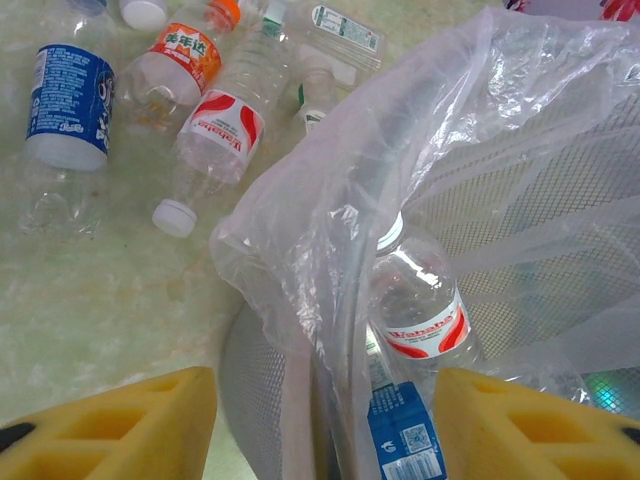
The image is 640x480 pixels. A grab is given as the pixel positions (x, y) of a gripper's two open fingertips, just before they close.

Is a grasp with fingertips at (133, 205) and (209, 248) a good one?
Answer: Yes

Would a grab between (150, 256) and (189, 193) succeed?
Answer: Yes

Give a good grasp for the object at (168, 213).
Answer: [[147, 236], [197, 212]]

